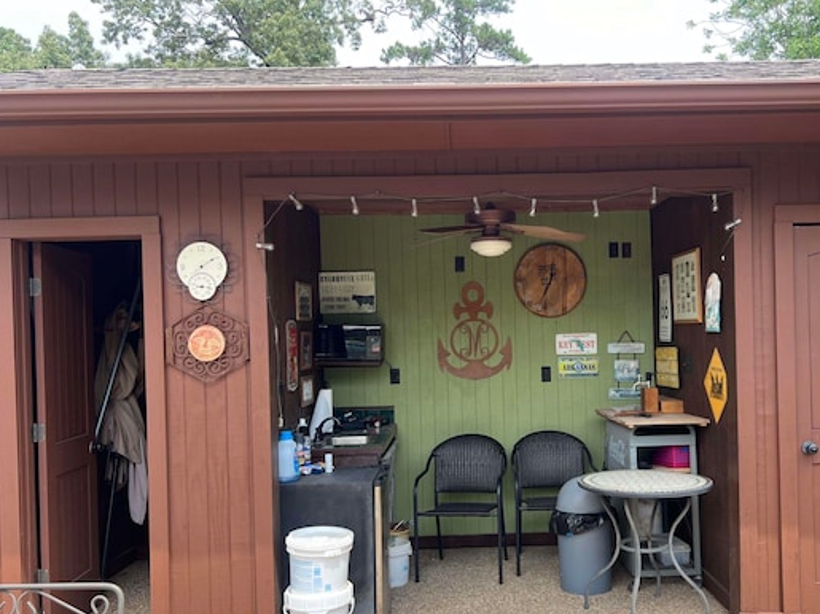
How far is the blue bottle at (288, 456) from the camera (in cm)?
336.3
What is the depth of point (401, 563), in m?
4.02
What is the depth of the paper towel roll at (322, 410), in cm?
414.8
